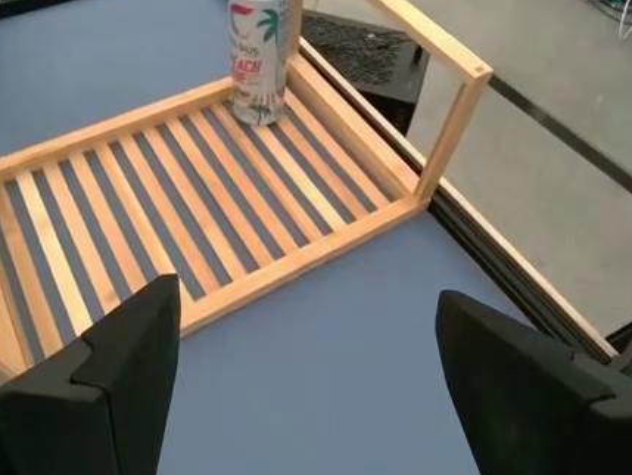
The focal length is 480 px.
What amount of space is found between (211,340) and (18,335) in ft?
0.490

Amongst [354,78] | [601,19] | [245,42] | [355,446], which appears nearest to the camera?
[355,446]

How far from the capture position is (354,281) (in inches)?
17.12

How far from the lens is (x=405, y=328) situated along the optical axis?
415 millimetres

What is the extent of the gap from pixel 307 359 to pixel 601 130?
1.904m

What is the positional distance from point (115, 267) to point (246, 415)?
17.3 centimetres

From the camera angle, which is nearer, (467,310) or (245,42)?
(467,310)

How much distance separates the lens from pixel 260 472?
0.340 meters

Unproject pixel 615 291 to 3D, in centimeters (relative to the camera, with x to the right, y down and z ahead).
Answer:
(87.7, 15.8, 146.8)

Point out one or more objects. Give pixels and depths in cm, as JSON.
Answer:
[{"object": "shelf", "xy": [152, 185], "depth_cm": 46.1}]

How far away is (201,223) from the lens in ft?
1.459

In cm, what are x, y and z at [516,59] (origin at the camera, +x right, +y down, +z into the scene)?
(85.2, -76.1, 208.9)

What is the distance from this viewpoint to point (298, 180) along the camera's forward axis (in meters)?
0.483

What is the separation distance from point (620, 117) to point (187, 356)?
208.9 cm

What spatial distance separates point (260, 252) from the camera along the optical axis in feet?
1.421

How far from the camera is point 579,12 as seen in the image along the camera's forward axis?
234.7cm

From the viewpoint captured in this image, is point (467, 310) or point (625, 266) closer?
point (467, 310)

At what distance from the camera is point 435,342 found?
16.18 inches
